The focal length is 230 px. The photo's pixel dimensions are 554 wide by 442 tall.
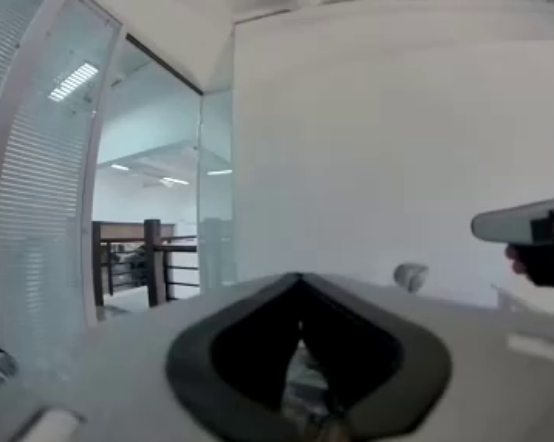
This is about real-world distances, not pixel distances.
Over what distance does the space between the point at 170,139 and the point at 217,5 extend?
155.8cm

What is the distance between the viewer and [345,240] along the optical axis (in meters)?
1.621

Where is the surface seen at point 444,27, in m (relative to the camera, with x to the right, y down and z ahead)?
(1.523, -1.634, 1.292)

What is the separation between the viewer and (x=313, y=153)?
169.2 cm

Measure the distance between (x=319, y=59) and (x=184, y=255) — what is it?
237.2 cm

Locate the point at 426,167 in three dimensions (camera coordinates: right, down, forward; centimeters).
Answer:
(105.8, -33.3, 143.6)

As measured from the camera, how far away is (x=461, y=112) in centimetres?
132.1

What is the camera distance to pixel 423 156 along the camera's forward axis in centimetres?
143.9

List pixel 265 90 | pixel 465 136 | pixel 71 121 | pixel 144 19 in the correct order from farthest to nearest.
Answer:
pixel 265 90, pixel 465 136, pixel 144 19, pixel 71 121

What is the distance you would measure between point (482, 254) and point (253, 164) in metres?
1.844

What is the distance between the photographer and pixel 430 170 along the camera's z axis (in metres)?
1.427

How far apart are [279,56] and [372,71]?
2.915 feet

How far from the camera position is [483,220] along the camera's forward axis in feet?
0.550

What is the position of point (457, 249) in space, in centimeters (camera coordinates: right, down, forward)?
(121.9, 25.8, 138.6)

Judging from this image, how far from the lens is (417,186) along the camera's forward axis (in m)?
1.463

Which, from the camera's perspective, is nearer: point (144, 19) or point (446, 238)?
point (144, 19)

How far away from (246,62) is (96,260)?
3236 millimetres

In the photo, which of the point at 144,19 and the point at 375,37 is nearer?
the point at 144,19

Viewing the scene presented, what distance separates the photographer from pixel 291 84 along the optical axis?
1757 millimetres

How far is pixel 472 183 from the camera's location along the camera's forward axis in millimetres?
1332

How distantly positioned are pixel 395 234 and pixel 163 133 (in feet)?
8.288

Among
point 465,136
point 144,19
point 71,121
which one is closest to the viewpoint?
point 71,121
